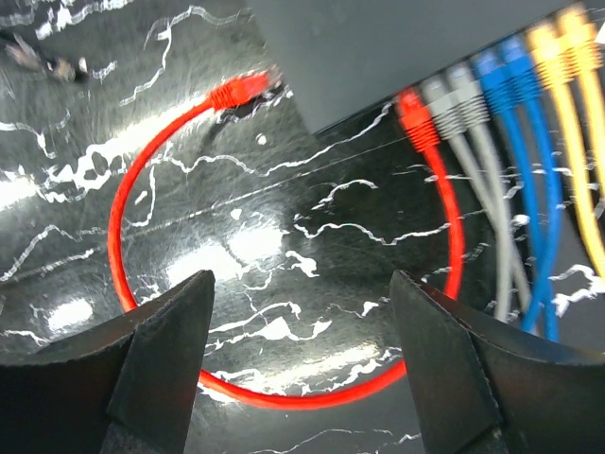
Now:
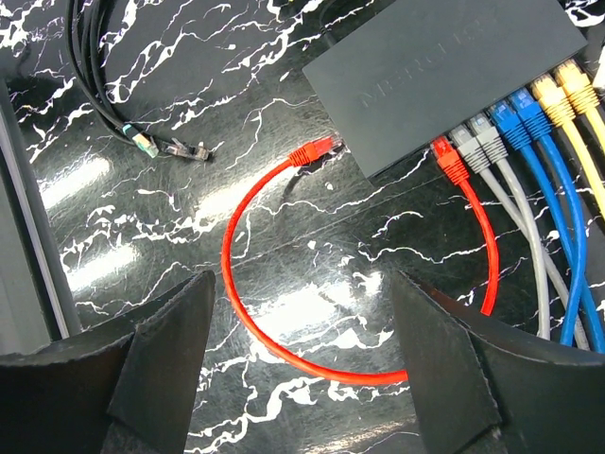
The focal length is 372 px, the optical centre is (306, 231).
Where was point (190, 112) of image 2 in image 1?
[63, 11]
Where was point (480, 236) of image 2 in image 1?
[441, 216]
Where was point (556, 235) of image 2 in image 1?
[523, 221]
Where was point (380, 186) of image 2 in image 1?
[326, 145]
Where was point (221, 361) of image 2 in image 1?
hidden
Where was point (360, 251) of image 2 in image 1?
[297, 225]
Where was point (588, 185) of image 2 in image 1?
[567, 165]
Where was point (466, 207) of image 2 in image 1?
[427, 180]
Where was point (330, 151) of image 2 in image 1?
[264, 93]
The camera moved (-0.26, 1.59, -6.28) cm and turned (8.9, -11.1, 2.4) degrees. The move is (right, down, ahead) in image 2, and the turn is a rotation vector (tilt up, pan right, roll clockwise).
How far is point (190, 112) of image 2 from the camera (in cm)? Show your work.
Match in image 1: (63, 11)
Lens distortion: small
With the camera's turn undone = (63, 11) rotated by (-8.9, 11.1, -2.4) degrees = (161, 106)
Shift in x = 161 - 190 = -29 px
Pixels from centre = 161 - 306 = -145 px
Depth = (focal length * move right - pixels from centre * move ahead) / shift = (372 * (-0.26) - (-145) * (-6.28)) / (-29) = (-96.72 - 910.6) / (-29) = -1007.32 / (-29) = 34.7 cm
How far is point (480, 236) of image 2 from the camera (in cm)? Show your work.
Match in image 1: (441, 216)
Lens distortion: small
With the camera's turn undone = (441, 216) rotated by (-8.9, 11.1, -2.4) degrees = (531, 268)
Shift in x = 531 - 480 = 51 px
Pixels from centre = 531 - 306 = 225 px
Depth = (focal length * move right - pixels from centre * move ahead) / shift = (372 * (-0.26) - 225 * (-6.28)) / 51 = (-96.72 - (-1413)) / 51 = 1316.28 / 51 = 25.8 cm
